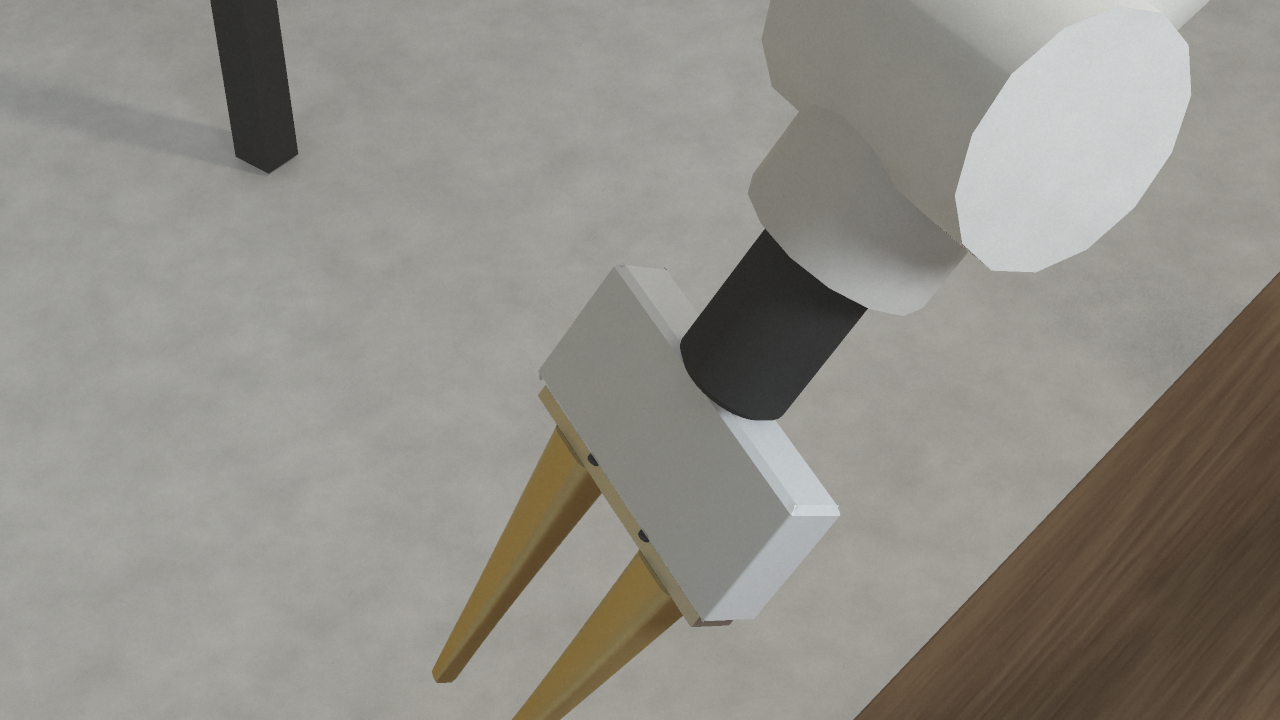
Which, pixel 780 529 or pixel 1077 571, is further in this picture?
pixel 1077 571

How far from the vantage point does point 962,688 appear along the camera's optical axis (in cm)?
112.0

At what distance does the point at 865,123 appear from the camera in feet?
2.307

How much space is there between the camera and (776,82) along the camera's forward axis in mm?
745

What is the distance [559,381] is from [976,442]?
1373mm

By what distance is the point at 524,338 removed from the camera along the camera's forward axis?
2274 millimetres

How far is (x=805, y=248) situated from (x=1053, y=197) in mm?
74

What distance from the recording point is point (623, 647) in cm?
80.4

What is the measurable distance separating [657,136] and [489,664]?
2.387ft

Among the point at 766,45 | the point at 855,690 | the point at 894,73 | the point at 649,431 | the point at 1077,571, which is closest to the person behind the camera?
the point at 894,73

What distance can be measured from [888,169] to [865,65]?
1.22 inches

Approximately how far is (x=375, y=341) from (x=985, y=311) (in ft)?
1.860

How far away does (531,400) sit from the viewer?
2.209m

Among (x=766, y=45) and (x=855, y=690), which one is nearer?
(x=766, y=45)

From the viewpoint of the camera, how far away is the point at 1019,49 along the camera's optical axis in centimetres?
66.5

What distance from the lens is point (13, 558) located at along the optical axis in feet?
6.804

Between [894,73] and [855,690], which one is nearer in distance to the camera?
[894,73]

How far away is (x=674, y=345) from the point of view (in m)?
0.786

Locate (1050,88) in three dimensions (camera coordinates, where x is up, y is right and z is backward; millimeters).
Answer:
(74, 112, -674)

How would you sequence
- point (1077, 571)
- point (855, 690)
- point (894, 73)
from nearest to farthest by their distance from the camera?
point (894, 73), point (1077, 571), point (855, 690)

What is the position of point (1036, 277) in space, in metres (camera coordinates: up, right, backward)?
(0.078, 0.375, -2.323)

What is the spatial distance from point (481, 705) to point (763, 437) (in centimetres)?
120.6

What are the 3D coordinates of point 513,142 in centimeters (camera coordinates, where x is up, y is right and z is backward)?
(22.2, -12.9, -250.5)
